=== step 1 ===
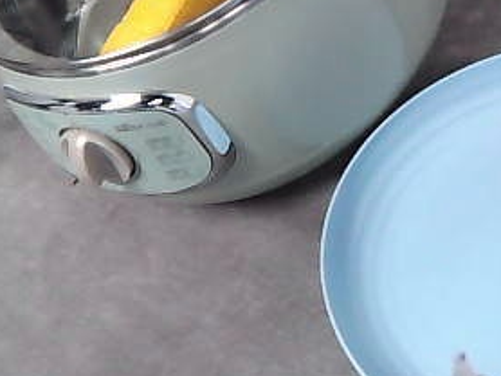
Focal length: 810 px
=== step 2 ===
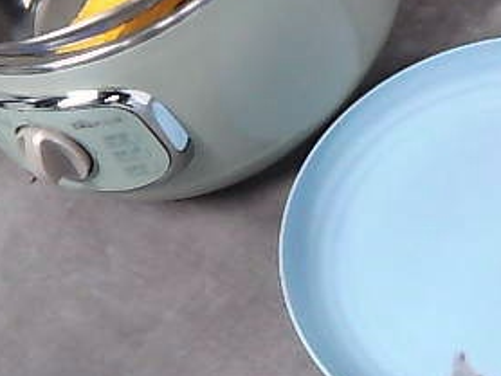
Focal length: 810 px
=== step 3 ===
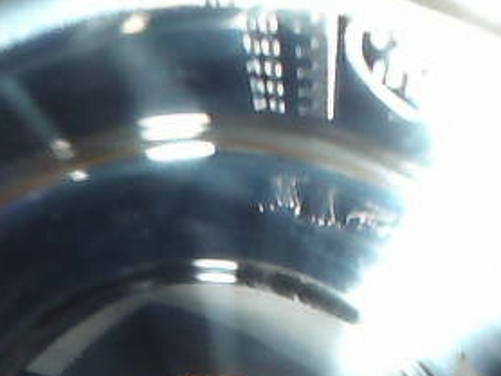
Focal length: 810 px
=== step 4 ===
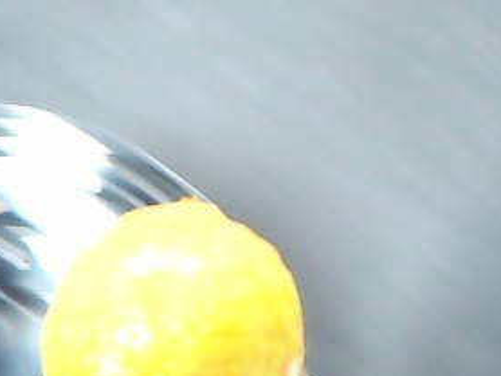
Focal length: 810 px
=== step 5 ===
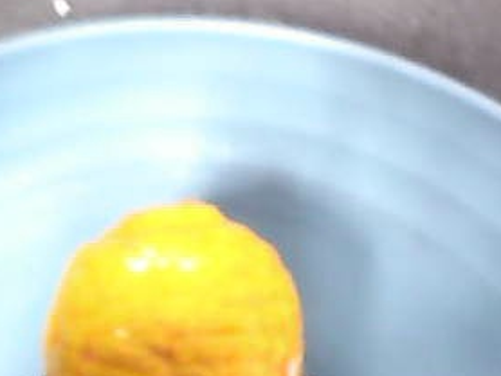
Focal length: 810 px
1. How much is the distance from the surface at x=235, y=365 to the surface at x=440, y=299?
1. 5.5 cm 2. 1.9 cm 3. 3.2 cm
1
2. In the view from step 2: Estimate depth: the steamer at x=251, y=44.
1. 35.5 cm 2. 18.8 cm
1
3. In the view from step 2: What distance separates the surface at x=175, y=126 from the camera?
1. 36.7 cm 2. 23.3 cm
1
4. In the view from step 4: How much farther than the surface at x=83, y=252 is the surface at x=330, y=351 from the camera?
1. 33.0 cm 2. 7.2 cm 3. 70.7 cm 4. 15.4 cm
1
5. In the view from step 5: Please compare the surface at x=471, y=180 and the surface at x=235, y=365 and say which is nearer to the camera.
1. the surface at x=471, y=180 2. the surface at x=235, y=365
2
